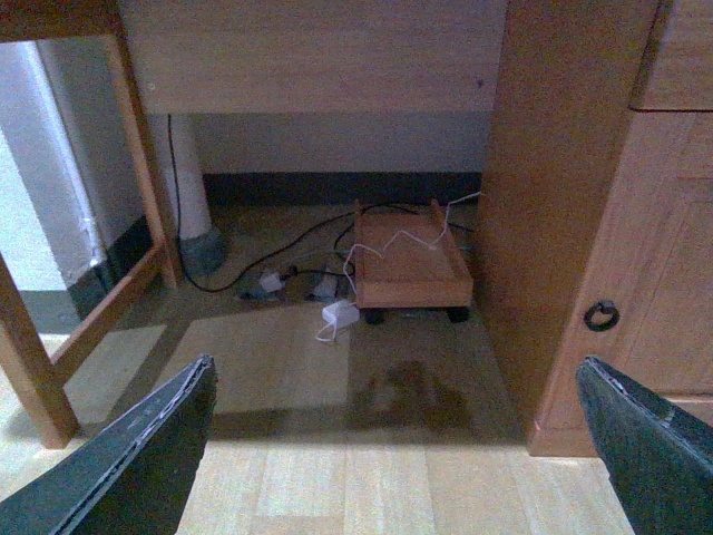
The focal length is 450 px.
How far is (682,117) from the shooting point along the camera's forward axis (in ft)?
1.385

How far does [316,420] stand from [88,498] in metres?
0.741

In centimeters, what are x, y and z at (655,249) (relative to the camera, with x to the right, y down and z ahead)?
(33.8, -2.7, 49.8)

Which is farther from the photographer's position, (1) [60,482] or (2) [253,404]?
(2) [253,404]

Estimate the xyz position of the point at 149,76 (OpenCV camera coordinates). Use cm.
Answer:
(-41.4, -39.3, 87.9)

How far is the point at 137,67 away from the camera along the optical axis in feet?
2.856

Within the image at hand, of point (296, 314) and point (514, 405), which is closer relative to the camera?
point (514, 405)

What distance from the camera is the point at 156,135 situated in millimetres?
1007

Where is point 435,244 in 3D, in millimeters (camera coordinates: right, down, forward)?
(214, -77, 1219)

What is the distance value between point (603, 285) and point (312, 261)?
858mm

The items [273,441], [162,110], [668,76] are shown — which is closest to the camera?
[668,76]

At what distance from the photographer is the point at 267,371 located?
86.8 cm

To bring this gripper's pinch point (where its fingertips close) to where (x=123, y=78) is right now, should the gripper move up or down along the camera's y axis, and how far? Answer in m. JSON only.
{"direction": "up", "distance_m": 0.397}

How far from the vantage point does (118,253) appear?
1100 millimetres

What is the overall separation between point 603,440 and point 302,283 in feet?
3.486

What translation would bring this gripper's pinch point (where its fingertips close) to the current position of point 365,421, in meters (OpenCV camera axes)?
(0.008, 0.234, 0.663)

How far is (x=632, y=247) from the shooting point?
1.640 ft

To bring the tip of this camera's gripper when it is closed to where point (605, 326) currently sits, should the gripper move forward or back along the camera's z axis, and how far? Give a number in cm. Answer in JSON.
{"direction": "forward", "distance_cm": 45.4}

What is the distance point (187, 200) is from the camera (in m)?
1.158

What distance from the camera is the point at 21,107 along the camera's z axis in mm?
804

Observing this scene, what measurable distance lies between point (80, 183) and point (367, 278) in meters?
0.656

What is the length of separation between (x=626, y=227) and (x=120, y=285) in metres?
0.968

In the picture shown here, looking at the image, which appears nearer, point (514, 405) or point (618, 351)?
point (618, 351)

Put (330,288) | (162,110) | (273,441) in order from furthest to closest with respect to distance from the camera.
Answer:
(330,288)
(162,110)
(273,441)

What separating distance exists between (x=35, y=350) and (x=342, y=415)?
48.7cm

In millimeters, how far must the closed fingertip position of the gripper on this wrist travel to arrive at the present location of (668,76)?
464

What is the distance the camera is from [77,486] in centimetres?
6.3
